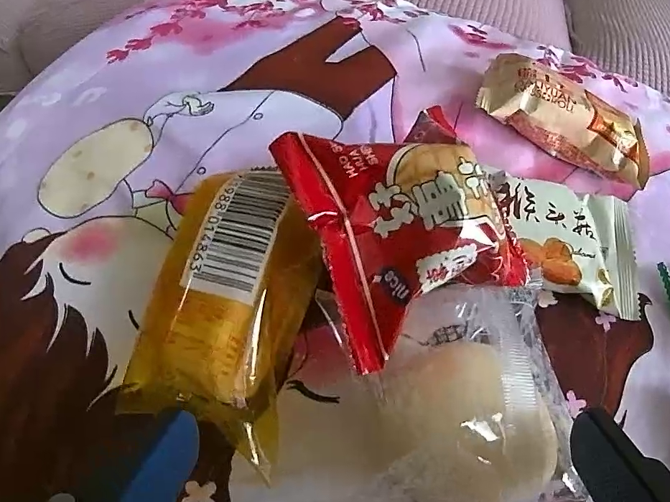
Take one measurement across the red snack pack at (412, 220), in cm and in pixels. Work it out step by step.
Actual size ≈ 4.9 cm
Edges: (324, 255), (490, 190)
Size in the image = √((490 - 324)² + (255 - 190)²) = 178 px
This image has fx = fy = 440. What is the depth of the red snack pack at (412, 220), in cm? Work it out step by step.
Depth = focal length × actual size / size in the image = 440 × 4.9 / 178 = 12.1 cm
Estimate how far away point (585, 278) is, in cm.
16.7
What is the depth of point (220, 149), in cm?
18.9
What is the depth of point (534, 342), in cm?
12.7
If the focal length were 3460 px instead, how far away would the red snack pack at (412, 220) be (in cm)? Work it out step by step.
Depth = focal length × actual size / size in the image = 3460 × 4.9 / 178 = 95.2 cm
